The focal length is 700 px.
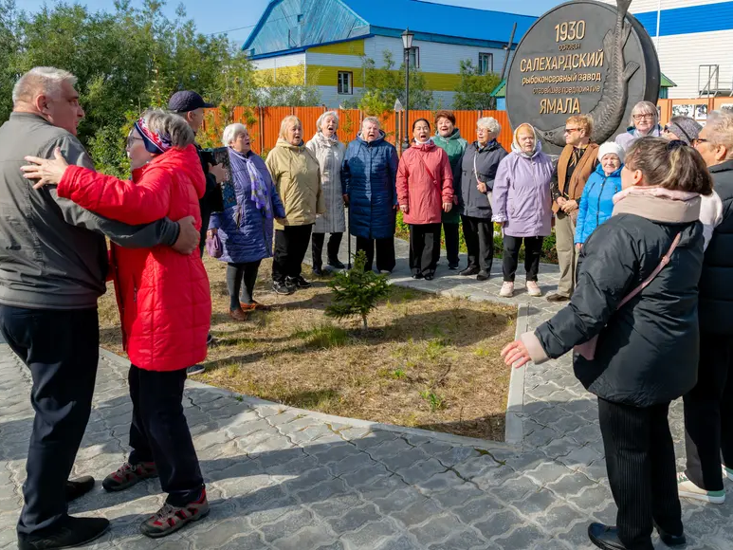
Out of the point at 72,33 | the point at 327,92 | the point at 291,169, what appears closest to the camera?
the point at 291,169

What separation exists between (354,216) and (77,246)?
5.39 m

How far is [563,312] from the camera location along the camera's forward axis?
275 centimetres

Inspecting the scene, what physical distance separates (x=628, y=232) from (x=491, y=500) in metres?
1.56

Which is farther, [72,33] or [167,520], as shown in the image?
[72,33]

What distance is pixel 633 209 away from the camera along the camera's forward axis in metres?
2.70

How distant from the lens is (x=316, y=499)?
3525mm

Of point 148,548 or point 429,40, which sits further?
point 429,40

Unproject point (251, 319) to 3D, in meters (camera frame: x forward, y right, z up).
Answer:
(6.90, -1.11, -0.43)

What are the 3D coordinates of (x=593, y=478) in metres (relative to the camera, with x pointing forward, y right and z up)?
(3.66, 1.19, -1.07)

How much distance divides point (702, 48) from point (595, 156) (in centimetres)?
2349

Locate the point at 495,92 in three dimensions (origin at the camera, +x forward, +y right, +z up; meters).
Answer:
(27.29, 5.05, 7.14)

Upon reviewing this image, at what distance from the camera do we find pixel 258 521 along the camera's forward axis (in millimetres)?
3344

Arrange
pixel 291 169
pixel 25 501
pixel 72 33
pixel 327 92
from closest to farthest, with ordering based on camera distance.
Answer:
pixel 25 501 < pixel 291 169 < pixel 72 33 < pixel 327 92

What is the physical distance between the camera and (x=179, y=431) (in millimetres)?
3244

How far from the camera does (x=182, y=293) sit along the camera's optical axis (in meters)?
3.18

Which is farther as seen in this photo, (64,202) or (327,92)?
(327,92)

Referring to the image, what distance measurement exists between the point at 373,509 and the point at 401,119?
20164 millimetres

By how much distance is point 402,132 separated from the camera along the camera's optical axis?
21971 mm

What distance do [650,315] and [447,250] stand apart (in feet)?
20.9

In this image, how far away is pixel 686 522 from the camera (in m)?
3.24

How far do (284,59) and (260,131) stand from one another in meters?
16.8

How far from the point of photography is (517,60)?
28.1 ft
